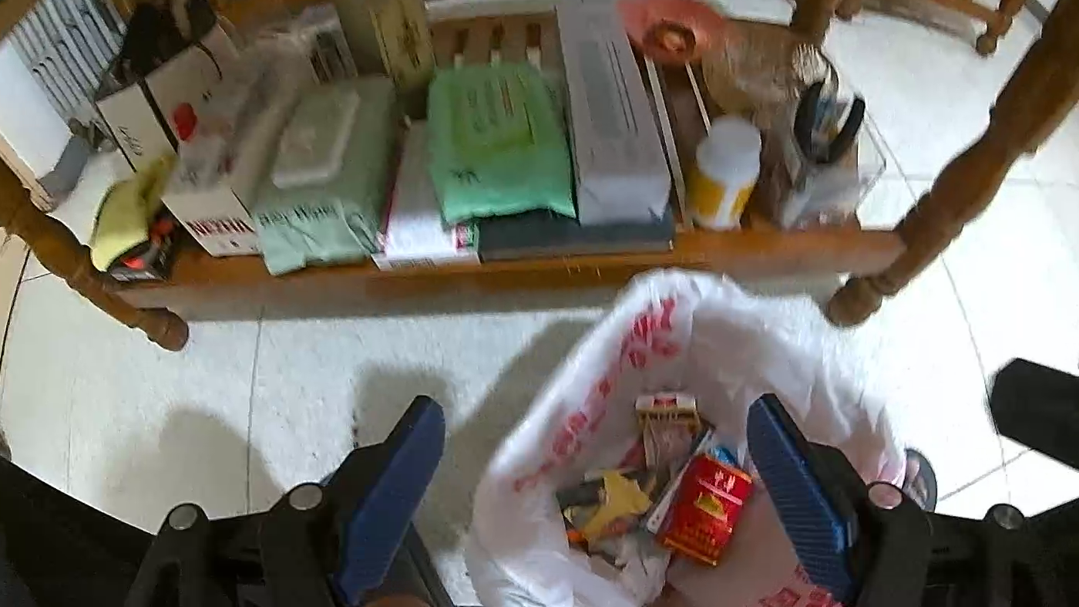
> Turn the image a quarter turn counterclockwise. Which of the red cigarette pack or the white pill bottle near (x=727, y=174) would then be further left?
the white pill bottle
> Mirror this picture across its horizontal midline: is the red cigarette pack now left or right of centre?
right
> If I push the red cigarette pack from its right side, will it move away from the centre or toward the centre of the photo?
toward the centre
